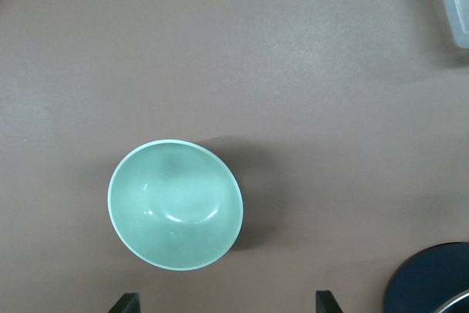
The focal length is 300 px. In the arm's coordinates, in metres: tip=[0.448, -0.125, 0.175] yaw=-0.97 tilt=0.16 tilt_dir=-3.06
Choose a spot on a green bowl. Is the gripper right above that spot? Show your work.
Green bowl: at (175, 206)
Where the gripper would land: (250, 198)
Offset right in the picture ≈ -0.086 m
Offset up in the picture ≈ -0.010 m
Picture right, in the arm's axes = (cos(yaw), sin(yaw)) = (cos(-0.97), sin(-0.97)) = (0.565, -0.825)
Picture up, in the arm's axes = (-sin(yaw), cos(yaw)) = (0.825, 0.565)
Move = offset right × picture right + offset up × picture up = -0.086 × (0.565, -0.825) + (-0.010) × (0.825, 0.565) = (-0.057, 0.065) m
Target = tip + move = (0.448, -0.125) + (-0.057, 0.065) = (0.391, -0.060) m
Distance to move = √((-0.057)² + 0.065²) = 0.086 m
Lined up (within 0.02 m)? 0.086 ≥ 0.02, so no
